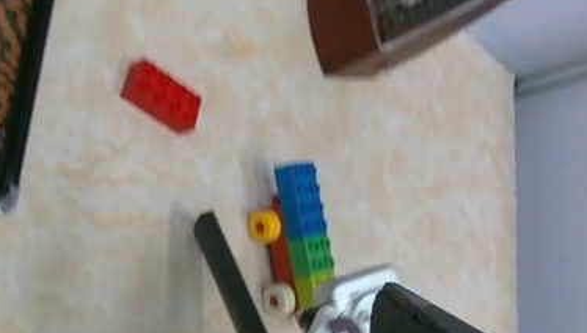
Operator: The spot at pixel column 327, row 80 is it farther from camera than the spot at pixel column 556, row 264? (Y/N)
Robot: N.
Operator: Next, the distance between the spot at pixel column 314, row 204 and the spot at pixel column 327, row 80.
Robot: Roughly 7.4 in.
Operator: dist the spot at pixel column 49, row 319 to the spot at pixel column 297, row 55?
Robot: Roughly 15.0 in.
